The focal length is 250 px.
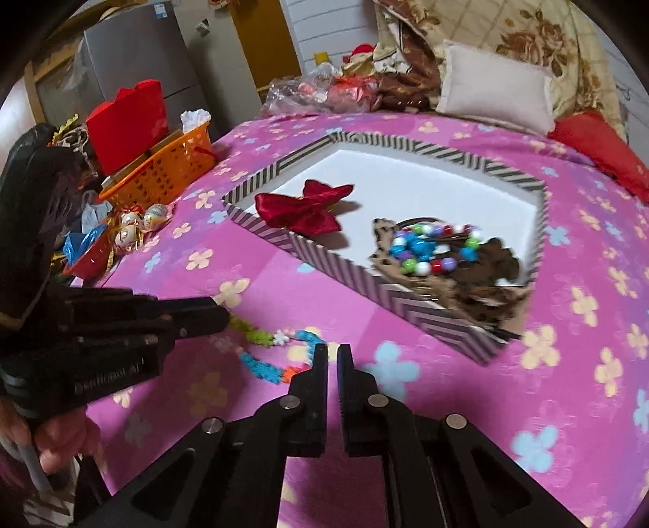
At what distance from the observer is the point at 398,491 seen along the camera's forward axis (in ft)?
0.139

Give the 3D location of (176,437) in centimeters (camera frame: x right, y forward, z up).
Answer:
(-11.6, 14.3, -11.6)

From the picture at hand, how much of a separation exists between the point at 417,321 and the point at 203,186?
496 mm

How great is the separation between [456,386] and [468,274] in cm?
7.2

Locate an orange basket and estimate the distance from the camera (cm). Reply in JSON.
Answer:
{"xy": [162, 167], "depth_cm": 41.2}

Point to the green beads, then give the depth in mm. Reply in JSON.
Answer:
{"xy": [256, 335], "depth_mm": 190}

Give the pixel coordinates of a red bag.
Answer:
(126,122)

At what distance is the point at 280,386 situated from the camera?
6.24 inches

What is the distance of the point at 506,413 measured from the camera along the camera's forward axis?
11.0 cm

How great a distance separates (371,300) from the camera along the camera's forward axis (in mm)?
187

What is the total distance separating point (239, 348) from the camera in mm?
186

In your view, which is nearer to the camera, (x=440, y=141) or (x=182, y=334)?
(x=182, y=334)

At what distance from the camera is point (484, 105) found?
494 mm

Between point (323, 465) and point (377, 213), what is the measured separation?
0.754 ft

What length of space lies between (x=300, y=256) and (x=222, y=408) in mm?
144

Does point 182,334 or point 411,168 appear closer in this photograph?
point 182,334

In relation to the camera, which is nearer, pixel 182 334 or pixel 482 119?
pixel 182 334

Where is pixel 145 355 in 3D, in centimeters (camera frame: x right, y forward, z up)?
(-7.7, 8.3, -2.9)

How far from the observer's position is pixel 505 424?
0.349 feet

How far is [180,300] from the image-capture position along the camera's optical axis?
0.478 ft
